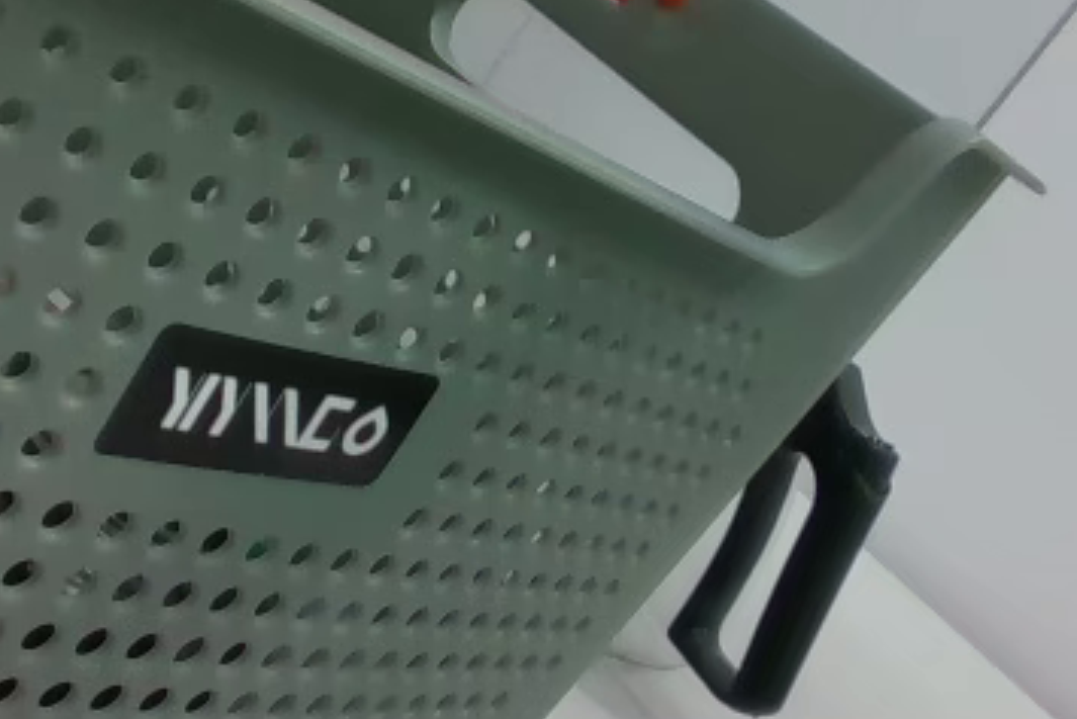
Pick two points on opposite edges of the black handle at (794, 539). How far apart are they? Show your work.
Real span ~ 9.6 cm
Endpoints: (713, 690), (866, 408)
Apparent span = sqrt((866 - 713)**2 + (690 - 408)**2) = 321 px
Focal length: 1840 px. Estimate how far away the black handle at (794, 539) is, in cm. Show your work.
Distance from the camera = focal length * real span / apparent span = 1840 * 9.6 / 321 = 55.0 cm
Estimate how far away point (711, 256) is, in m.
0.306
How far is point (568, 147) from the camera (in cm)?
25.9
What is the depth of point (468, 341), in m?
0.280
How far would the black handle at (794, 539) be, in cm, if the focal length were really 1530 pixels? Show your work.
Distance from the camera = focal length * real span / apparent span = 1530 * 9.6 / 321 = 45.8 cm
